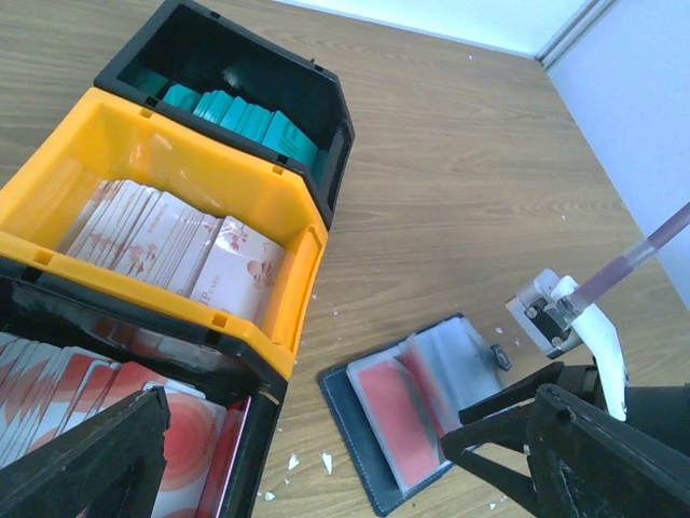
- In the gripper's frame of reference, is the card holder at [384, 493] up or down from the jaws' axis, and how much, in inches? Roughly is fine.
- It's 8 inches down in the gripper's frame.
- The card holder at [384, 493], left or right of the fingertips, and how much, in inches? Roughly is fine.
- Should be 1 inch to the right.
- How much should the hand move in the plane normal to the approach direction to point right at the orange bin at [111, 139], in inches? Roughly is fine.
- Move the gripper 6 inches to the left and 1 inch up.
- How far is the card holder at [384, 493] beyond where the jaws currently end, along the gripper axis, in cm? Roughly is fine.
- About 12 centimeters along the axis.
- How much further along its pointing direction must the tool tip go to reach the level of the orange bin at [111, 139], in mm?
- Estimated 206 millimeters.
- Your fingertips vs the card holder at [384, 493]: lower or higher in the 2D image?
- In the 2D image, the fingertips appear higher than the card holder at [384, 493].
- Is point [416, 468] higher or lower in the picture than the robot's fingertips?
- Point [416, 468] is lower in the picture.
